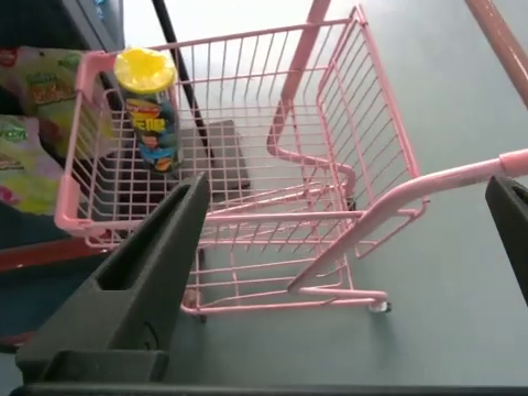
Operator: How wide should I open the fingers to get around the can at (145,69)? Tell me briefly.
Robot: To grasp the can at (145,69), the gripper must open about 6.3 centimetres.
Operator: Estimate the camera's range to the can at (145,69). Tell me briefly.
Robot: The z-distance from the camera to the can at (145,69) is 44.9 centimetres.
